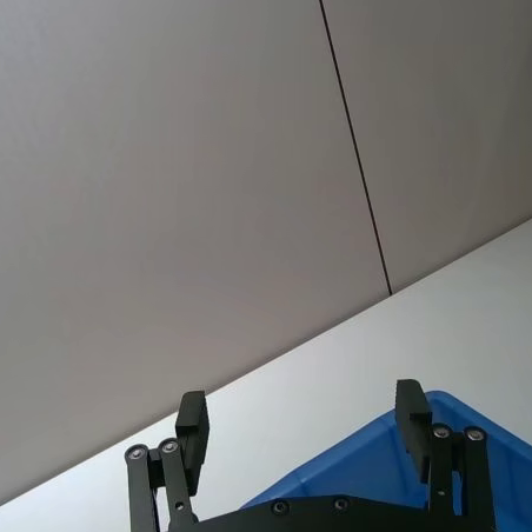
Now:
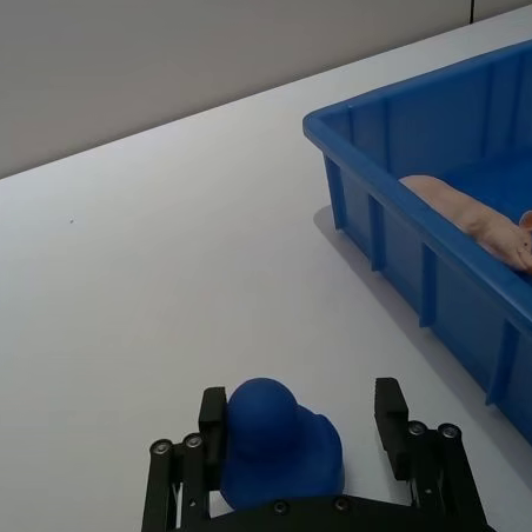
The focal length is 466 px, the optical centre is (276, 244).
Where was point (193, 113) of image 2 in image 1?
[152, 423]
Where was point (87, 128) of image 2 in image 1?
[51, 460]
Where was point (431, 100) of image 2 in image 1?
[342, 475]
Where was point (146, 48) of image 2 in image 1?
[105, 380]
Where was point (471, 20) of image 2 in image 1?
[390, 291]
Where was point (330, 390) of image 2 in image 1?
out of view
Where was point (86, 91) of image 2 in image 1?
[50, 428]
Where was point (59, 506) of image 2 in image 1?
out of view
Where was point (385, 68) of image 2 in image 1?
[321, 359]
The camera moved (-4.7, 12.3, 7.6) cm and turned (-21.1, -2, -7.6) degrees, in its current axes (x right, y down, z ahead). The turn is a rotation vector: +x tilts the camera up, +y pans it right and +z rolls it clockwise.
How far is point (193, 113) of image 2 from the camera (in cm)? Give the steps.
Match in image 1: (152, 423)
Lens distortion: small
With the camera's turn undone = (152, 423) rotated by (21.1, 2, 7.6) degrees = (166, 228)
Shift in y = 228 - 113 = 115 px
Pixels from centre = 228 - 244 = -16 px
Depth = (focal length * move down - pixels from centre * move ahead) / shift = (466 * 12.3 - (-16) * 7.6) / 115 = (5731.8 - (-121.6)) / 115 = 5853.4 / 115 = 50.9 cm
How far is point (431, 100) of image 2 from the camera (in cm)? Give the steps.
Match in image 1: (342, 475)
Lens distortion: small
With the camera's turn undone = (342, 475) rotated by (21.1, 2, 7.6) degrees = (334, 295)
Shift in y = 295 - 100 = 195 px
Pixels from centre = 295 - 244 = 51 px
Depth = (focal length * move down - pixels from centre * move ahead) / shift = (466 * 12.3 - 51 * 7.6) / 195 = (5731.8 - 387.6) / 195 = 5344.2 / 195 = 27.4 cm
